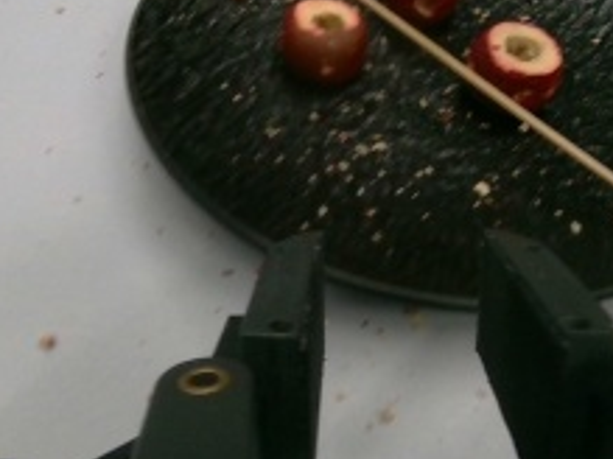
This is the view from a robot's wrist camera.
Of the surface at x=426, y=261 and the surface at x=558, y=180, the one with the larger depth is the surface at x=558, y=180.
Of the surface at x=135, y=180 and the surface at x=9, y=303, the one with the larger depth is the surface at x=135, y=180.
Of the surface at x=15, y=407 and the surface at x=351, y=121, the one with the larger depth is the surface at x=351, y=121.
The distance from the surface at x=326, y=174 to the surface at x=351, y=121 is 1.1 inches.
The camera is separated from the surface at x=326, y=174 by 7.1 inches.
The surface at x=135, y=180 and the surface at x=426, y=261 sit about 3.8 inches from each other.
